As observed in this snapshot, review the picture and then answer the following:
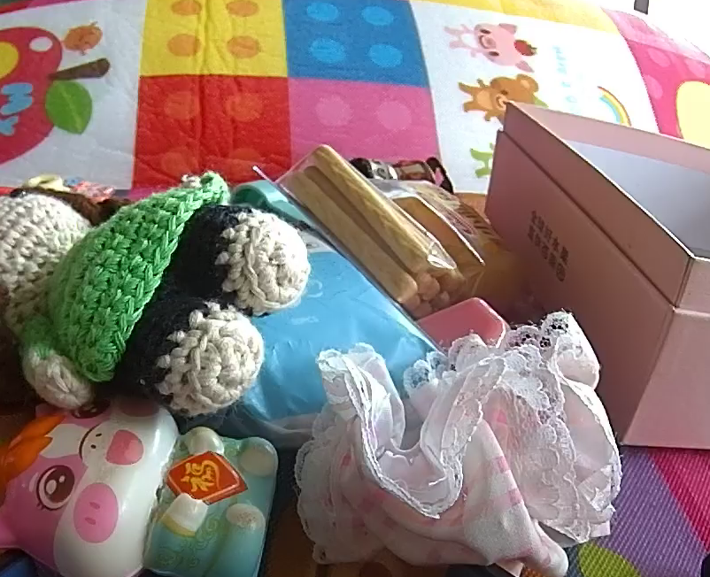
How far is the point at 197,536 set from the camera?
0.13 metres

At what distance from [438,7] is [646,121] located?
0.19 m

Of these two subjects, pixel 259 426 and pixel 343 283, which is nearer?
pixel 259 426

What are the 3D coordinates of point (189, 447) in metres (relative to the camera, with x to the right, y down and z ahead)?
(-0.037, 0.036, 0.143)

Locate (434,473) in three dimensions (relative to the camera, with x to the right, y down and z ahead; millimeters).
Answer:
(16, 36, 127)

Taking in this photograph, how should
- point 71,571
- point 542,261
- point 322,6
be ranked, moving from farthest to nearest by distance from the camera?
point 322,6
point 542,261
point 71,571

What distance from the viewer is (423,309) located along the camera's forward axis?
21.5 cm

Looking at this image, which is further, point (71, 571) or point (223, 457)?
point (223, 457)

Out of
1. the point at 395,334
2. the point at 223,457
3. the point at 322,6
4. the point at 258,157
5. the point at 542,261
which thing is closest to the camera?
the point at 223,457

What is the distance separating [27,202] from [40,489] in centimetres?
9.1

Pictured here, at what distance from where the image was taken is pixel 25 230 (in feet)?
0.55

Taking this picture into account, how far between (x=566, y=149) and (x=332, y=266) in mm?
131

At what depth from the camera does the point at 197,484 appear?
0.13 meters

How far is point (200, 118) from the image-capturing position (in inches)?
16.28

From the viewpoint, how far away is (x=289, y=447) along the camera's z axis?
6.20 inches

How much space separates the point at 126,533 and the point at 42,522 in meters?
0.02

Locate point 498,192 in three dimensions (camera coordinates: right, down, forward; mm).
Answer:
(77, -52, 345)

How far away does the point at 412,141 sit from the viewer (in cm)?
43.8

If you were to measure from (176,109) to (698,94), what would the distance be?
0.45 metres

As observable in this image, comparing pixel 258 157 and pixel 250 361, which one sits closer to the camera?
pixel 250 361

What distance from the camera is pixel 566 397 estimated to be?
14.2 centimetres

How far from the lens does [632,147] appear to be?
0.35 metres
